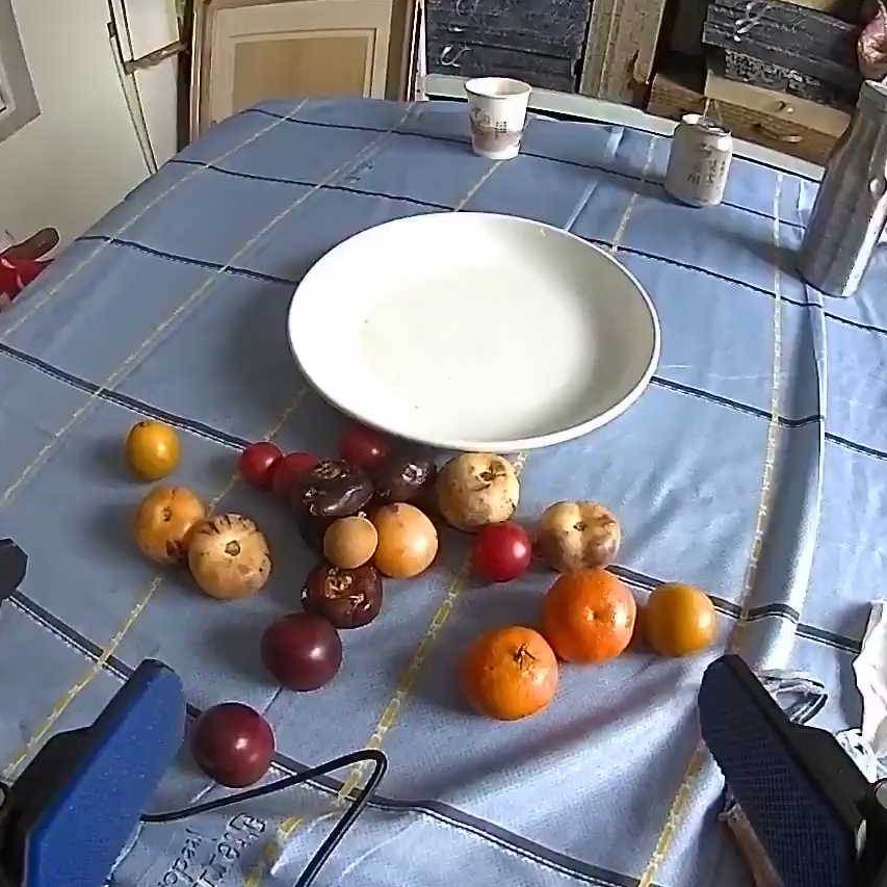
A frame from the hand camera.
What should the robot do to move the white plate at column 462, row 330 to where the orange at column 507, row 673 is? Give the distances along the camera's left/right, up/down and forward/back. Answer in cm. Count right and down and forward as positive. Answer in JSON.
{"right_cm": 1.6, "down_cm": 19.6, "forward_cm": -17.9}
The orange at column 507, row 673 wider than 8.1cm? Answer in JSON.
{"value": false}
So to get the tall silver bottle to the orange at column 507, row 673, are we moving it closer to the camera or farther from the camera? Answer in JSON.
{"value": "closer"}
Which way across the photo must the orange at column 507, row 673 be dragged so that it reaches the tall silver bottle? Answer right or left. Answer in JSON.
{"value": "right"}
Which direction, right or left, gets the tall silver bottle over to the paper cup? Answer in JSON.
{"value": "left"}
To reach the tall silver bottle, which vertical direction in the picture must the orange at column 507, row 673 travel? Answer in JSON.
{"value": "up"}
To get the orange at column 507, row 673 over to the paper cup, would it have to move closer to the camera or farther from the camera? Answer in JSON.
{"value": "farther"}
